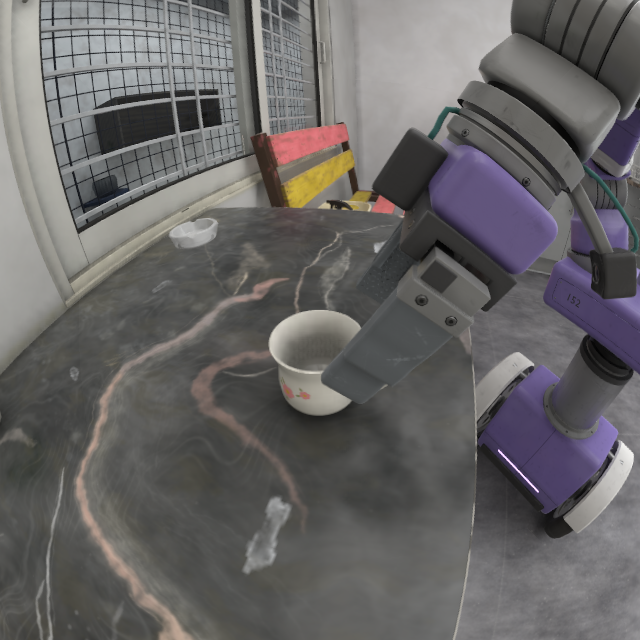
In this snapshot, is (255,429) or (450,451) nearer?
(450,451)

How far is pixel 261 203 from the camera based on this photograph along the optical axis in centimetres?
101.3

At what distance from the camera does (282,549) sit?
6.20 inches

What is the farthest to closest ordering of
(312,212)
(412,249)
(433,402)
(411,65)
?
(411,65) > (312,212) > (433,402) > (412,249)

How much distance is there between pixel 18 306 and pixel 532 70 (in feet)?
1.981

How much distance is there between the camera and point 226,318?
14.02 inches

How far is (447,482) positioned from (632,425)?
1.557 m

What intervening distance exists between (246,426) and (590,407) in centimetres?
75.0

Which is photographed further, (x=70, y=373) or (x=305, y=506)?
(x=70, y=373)

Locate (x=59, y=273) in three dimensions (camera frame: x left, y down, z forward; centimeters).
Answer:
(44.1, -7.9, 38.5)

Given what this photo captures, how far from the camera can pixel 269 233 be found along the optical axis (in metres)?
0.565

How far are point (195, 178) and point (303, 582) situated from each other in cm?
83.5

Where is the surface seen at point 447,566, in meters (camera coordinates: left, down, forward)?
(-0.080, 0.156, 0.138)

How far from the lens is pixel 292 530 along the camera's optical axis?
16.8 cm

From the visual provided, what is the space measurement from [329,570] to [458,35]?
2840mm

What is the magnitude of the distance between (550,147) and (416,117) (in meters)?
2.544

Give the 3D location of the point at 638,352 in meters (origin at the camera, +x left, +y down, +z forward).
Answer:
(-0.555, 0.057, 0.326)

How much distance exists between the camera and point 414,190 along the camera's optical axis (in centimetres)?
12.7

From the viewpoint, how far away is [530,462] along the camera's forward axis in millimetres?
642

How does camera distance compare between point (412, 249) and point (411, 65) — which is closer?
point (412, 249)

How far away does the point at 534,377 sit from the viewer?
2.363 feet

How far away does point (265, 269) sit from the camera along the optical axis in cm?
44.8

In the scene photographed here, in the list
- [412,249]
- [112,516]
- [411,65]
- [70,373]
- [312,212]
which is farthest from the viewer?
[411,65]
